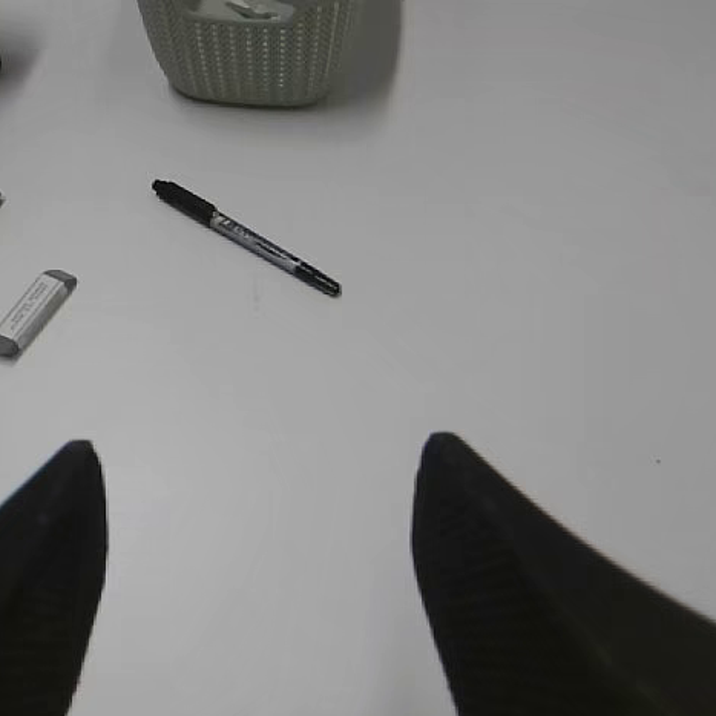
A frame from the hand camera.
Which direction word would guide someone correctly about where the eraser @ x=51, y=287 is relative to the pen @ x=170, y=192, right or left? left
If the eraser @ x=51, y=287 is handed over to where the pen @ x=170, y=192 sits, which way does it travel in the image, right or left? right
